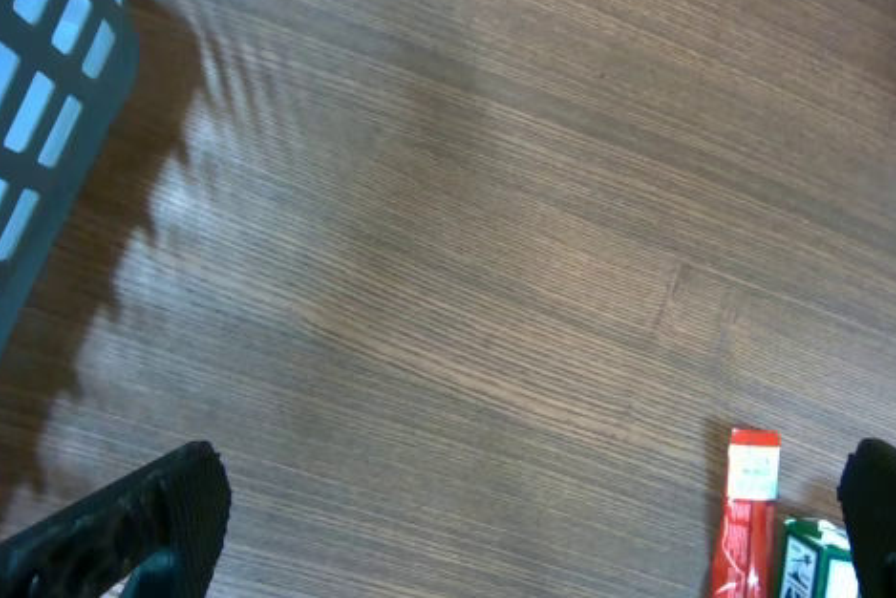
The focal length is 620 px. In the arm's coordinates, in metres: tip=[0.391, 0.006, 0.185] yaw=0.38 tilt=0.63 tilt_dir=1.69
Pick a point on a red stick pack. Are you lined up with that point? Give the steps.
Red stick pack: at (747, 528)
Going straight down, the gripper lands at: (457, 390)
Offset right in the image ≈ 0.142 m
Offset up in the image ≈ -0.066 m
Image right, in the arm's axes = (cos(yaw), sin(yaw)) = (cos(0.38), sin(0.38)) = (0.929, 0.371)
Image up, in the arm's axes = (-sin(yaw), cos(yaw)) = (-0.371, 0.929)
Move = offset right × image right + offset up × image up = 0.142 × (0.929, 0.371) + (-0.066) × (-0.371, 0.929) = (0.156, -0.009) m
Target = tip + move = (0.391, 0.006) + (0.156, -0.009) = (0.547, -0.003) m
Length of the move = √(0.156² + (-0.009)²) = 0.156 m
Lined up (within 0.02 m)? 0.156 ≥ 0.02, so no
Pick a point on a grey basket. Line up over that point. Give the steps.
Grey basket: at (29, 33)
Going straight down, the gripper lands at: (457, 390)
Offset right in the image ≈ -0.141 m
Offset up in the image ≈ 0.113 m
Image right, in the arm's axes = (cos(yaw), sin(yaw)) = (cos(0.38), sin(0.38)) = (0.929, 0.371)
Image up, in the arm's axes = (-sin(yaw), cos(yaw)) = (-0.371, 0.929)
Move = offset right × image right + offset up × image up = -0.141 × (0.929, 0.371) + 0.113 × (-0.371, 0.929) = (-0.173, 0.053) m
Target = tip + move = (0.391, 0.006) + (-0.173, 0.053) = (0.218, 0.059) m
Length of the move = √((-0.173)² + 0.053²) = 0.181 m
Lined up to begin with (within 0.02 m)? 0.181 ≥ 0.02, so no
